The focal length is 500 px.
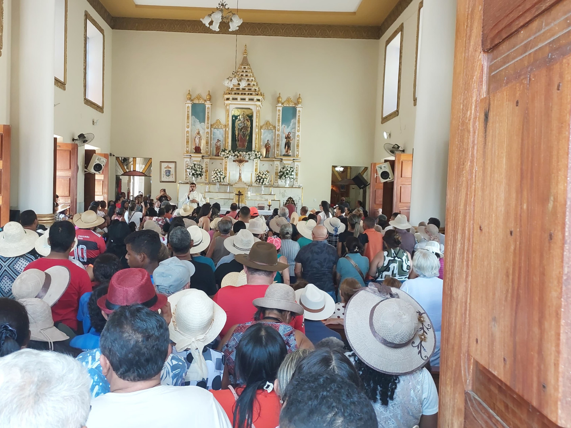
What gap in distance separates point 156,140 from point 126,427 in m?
15.5

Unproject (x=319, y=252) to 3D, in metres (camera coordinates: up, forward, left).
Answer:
(-0.36, 4.63, -0.31)

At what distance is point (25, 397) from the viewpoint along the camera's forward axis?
1.04 meters

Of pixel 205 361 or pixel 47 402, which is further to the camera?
pixel 205 361

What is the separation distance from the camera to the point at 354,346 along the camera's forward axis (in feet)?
6.74

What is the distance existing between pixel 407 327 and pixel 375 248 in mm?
3904

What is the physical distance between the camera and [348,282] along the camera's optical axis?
11.8ft

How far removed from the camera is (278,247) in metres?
5.58

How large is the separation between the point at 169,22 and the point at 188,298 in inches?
604

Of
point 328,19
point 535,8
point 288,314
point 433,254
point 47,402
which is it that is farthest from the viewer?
point 328,19

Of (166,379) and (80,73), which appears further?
(80,73)

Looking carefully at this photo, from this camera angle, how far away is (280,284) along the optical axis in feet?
8.69

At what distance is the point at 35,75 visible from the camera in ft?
29.2

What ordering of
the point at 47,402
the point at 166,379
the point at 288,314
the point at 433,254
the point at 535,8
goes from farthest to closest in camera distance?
the point at 433,254
the point at 288,314
the point at 166,379
the point at 47,402
the point at 535,8

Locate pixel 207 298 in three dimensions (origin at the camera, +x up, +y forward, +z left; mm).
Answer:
(-403, 2344, 374)

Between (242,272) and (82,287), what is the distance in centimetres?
117

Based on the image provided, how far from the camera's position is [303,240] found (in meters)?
6.21

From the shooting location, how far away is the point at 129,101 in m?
15.9

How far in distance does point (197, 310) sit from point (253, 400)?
639 millimetres

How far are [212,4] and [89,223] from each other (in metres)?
10.9

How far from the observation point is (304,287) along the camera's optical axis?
13.2 feet

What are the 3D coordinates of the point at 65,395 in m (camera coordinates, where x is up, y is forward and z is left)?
(-0.41, 1.09, 0.50)
